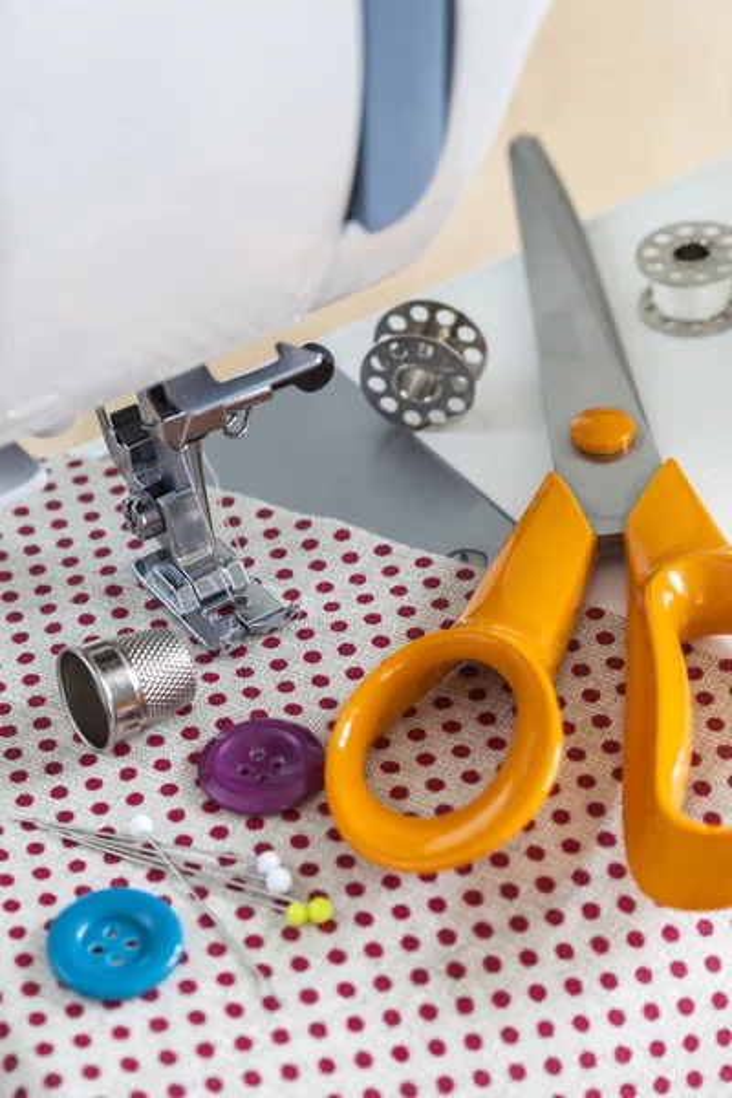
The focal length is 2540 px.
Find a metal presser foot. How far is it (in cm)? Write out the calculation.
Position in the image: (185, 498)
Opposite edges: (193, 634), (207, 370)
Span in the image = sqrt((207 - 193)^2 + (634 - 370)^2) = 264 px
Real span ≈ 4.3 cm
Distance = focal length * real span / span in the image = 2540 * 4.3 / 264 = 41.4 cm
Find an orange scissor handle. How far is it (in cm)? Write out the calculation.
Position in the image: (491, 639)
Opposite edges: (381, 862), (579, 507)
Span in the image = sqrt((579 - 381)^2 + (862 - 507)^2) = 406 px
Real span ≈ 6.2 cm
Distance = focal length * real span / span in the image = 2540 * 6.2 / 406 = 38.8 cm
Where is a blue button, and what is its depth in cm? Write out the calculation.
Position in the image: (114, 943)
Opposite edges: (48, 954), (182, 932)
Span in the image = sqrt((182 - 48)^2 + (954 - 932)^2) = 136 px
Real span ≈ 2.0 cm
Distance = focal length * real span / span in the image = 2540 * 2.0 / 136 = 37.4 cm
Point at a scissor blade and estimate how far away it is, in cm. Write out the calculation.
Position in the image: (577, 346)
Opposite edges: (529, 138), (621, 544)
Span in the image = sqrt((621 - 529)^2 + (544 - 138)^2) = 416 px
Real span ≈ 7.6 cm
Distance = focal length * real span / span in the image = 2540 * 7.6 / 416 = 46.4 cm
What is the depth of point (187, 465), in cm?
40.7
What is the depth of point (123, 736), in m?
0.400
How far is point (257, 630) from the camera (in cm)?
42.3
